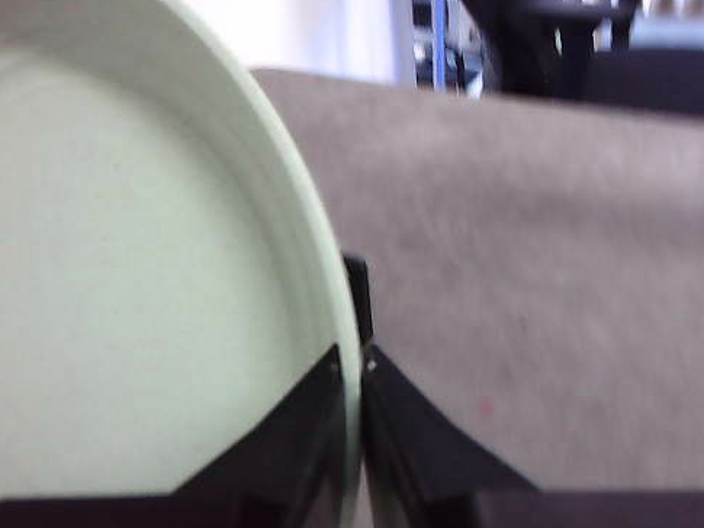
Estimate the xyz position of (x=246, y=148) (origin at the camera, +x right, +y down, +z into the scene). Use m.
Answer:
(-0.023, -0.025, 0.144)

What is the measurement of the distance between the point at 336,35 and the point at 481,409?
3.178 feet

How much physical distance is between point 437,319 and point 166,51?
0.43 m

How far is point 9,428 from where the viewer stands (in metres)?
0.18

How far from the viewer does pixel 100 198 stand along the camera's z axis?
165 mm

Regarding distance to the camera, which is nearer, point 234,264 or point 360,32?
point 234,264

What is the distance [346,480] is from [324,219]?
4.8 centimetres

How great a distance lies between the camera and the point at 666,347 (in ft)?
1.66

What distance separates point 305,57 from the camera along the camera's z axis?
3.870 feet

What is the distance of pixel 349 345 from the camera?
123 mm

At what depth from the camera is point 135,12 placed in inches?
5.69

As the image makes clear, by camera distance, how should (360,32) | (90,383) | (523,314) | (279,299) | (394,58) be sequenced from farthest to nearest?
(394,58) → (360,32) → (523,314) → (90,383) → (279,299)

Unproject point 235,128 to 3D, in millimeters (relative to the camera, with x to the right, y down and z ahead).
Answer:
(-25, -30, 143)

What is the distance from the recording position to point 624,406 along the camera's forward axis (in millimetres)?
469

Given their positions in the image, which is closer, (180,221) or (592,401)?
(180,221)

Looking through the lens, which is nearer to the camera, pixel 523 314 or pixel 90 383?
pixel 90 383

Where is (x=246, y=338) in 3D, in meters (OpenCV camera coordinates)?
(-0.025, 0.017, 0.155)

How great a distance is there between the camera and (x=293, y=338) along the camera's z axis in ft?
0.49

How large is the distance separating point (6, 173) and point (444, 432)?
0.14 m

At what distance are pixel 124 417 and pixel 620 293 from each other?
0.48 metres

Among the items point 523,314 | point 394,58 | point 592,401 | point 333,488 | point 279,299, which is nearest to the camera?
point 333,488

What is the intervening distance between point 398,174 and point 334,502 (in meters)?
0.64

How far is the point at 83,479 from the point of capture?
17.3cm
